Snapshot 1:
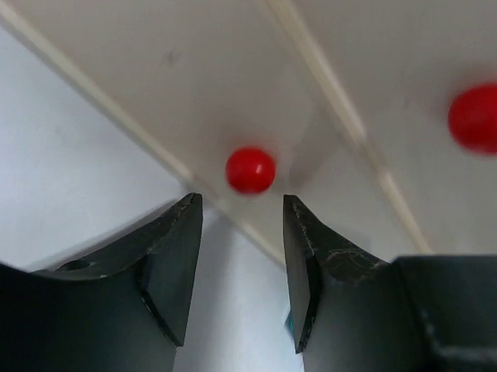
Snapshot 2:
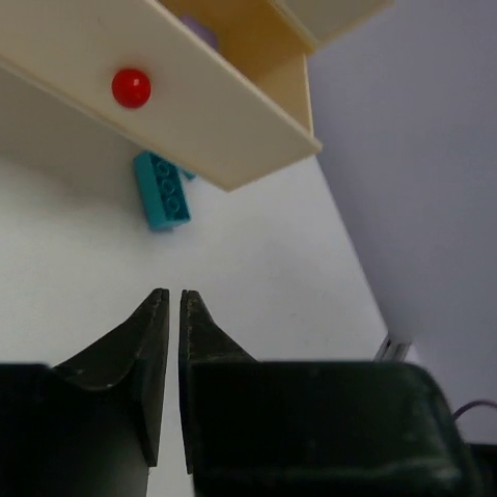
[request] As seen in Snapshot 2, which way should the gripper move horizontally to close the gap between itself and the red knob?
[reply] left
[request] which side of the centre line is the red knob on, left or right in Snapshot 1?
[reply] right
